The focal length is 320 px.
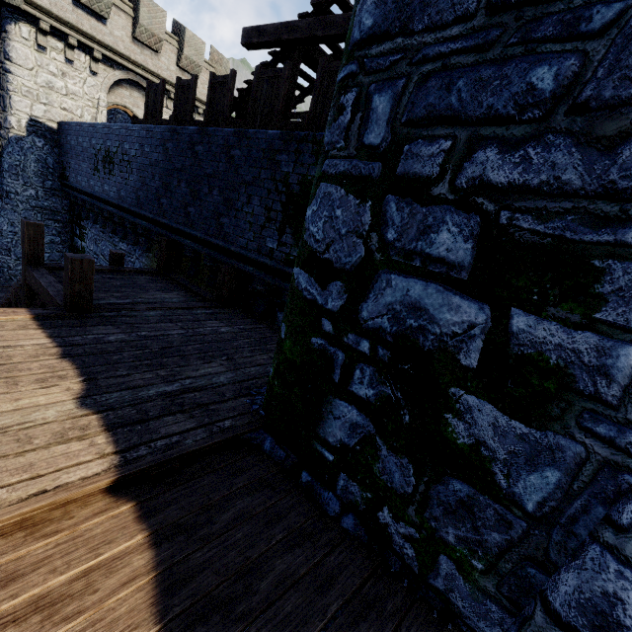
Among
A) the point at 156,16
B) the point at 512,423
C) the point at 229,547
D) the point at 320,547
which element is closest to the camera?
the point at 512,423

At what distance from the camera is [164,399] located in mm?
3811

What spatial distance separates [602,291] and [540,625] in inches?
77.2

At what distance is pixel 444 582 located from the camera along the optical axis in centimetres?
239

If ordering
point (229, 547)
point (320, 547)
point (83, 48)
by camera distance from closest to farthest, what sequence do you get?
1. point (229, 547)
2. point (320, 547)
3. point (83, 48)

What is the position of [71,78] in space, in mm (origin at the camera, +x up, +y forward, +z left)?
(10810, 14383, 11124)

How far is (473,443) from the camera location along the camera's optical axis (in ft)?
7.25

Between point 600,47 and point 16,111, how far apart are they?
1969cm

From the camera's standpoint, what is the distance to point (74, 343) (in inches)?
177

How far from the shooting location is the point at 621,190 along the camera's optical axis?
166 cm

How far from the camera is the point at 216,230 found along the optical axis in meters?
7.67

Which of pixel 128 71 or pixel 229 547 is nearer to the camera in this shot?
pixel 229 547

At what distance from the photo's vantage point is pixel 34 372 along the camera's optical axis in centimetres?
371

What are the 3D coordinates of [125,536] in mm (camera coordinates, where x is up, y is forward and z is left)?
(-1653, 2367, 1424)

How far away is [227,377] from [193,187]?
582cm

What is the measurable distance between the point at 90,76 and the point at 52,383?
1824 cm

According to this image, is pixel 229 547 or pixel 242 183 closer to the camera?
pixel 229 547

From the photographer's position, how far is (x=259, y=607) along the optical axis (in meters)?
2.15

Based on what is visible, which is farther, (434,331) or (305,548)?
(305,548)

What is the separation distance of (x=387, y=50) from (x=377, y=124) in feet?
1.82

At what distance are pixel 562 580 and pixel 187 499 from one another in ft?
8.94

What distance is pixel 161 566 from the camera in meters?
2.24

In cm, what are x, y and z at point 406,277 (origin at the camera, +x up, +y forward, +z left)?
(30, 251, -72)
